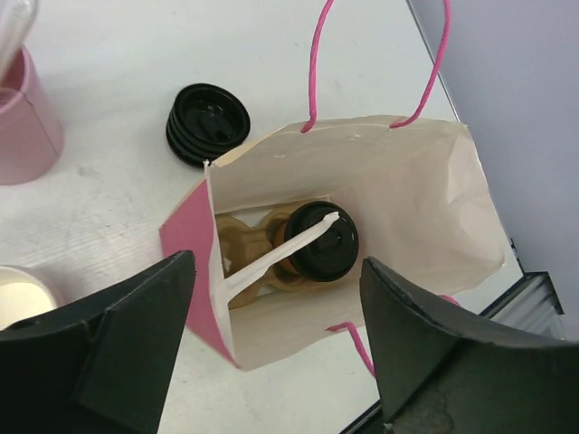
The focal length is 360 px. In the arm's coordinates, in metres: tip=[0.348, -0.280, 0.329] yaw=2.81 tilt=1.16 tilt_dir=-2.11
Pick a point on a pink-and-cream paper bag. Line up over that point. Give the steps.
Pink-and-cream paper bag: at (411, 185)
Going straight down, the gripper lands at: (232, 273)
Error right in the image ≈ 0.177 m
Error up in the image ≈ 0.091 m
Image right, in the arm's axes = (cos(yaw), sin(yaw)) = (cos(2.81), sin(2.81)) = (-0.946, 0.326)
Image up, in the arm's axes = (-sin(yaw), cos(yaw)) = (-0.326, -0.946)
Move = error right × image right + error up × image up = 0.177 × (-0.946, 0.326) + 0.091 × (-0.326, -0.946) = (-0.197, -0.028) m
New position = tip + move = (0.348, -0.280) + (-0.197, -0.028) = (0.151, -0.308) m
Length of the move = √((-0.197)² + (-0.028)²) = 0.199 m
Already lined up (within 0.02 m)? 0.199 ≥ 0.02, so no
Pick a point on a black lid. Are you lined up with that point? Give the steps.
Black lid: at (324, 261)
Going straight down, the gripper lands at: (232, 273)
Error right in the image ≈ 0.129 m
Error up in the image ≈ 0.025 m
Image right, in the arm's axes = (cos(yaw), sin(yaw)) = (cos(2.81), sin(2.81)) = (-0.946, 0.326)
Image up, in the arm's axes = (-sin(yaw), cos(yaw)) = (-0.326, -0.946)
Move = error right × image right + error up × image up = 0.129 × (-0.946, 0.326) + 0.025 × (-0.326, -0.946) = (-0.130, 0.018) m
New position = tip + move = (0.348, -0.280) + (-0.130, 0.018) = (0.218, -0.262) m
Length of the move = √((-0.130)² + 0.018²) = 0.131 m
Lined up (within 0.02 m)? 0.131 ≥ 0.02, so no
